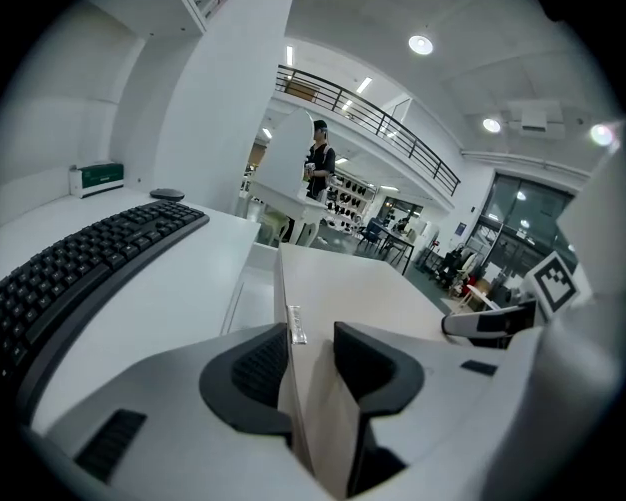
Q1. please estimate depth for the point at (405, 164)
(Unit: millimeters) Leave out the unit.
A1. 3675

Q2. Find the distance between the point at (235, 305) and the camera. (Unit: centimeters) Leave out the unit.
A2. 30.9

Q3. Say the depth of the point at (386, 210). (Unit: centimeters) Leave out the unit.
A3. 522.1

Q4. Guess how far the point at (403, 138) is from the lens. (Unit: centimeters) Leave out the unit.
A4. 345.1

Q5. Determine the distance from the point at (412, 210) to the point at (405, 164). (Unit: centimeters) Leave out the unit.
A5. 186.5

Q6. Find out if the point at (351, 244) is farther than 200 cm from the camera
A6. Yes.

